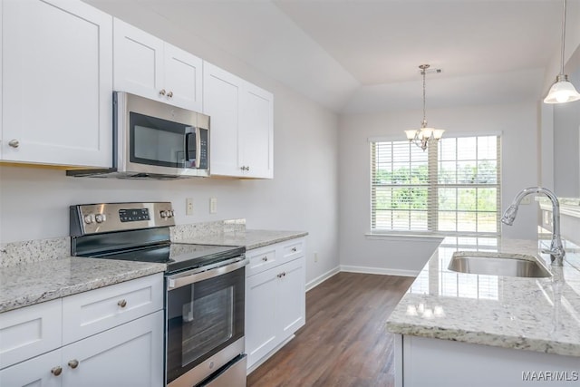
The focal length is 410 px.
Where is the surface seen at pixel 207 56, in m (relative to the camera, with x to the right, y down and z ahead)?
(-0.63, -1.06, 3.13)

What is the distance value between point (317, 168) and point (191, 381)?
12.0 ft

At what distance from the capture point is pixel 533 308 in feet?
3.62

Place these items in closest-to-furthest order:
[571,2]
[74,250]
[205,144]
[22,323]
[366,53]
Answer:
[22,323], [74,250], [205,144], [571,2], [366,53]

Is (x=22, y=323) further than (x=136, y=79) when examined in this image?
No

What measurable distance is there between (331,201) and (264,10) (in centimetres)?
321

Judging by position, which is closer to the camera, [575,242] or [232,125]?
[575,242]

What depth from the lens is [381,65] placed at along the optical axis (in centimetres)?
449

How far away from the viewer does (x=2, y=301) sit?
1.17 meters

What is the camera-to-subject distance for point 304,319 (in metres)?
3.42

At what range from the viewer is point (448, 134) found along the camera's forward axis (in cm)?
552

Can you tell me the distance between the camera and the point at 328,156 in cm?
564

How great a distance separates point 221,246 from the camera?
2326 mm

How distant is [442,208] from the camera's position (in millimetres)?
5609

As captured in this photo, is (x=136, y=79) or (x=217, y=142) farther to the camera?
(x=217, y=142)

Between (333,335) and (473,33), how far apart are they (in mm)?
2883

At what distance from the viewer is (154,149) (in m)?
2.09

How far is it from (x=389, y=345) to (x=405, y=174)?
3153 mm

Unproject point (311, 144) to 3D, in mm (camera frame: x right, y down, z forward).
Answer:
(265, -609, 5043)

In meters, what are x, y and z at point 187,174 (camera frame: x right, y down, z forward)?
(-0.58, -0.11, 2.29)

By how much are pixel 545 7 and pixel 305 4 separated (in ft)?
5.91

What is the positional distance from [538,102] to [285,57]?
133 inches

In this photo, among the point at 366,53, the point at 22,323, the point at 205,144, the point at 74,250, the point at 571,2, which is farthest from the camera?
the point at 366,53
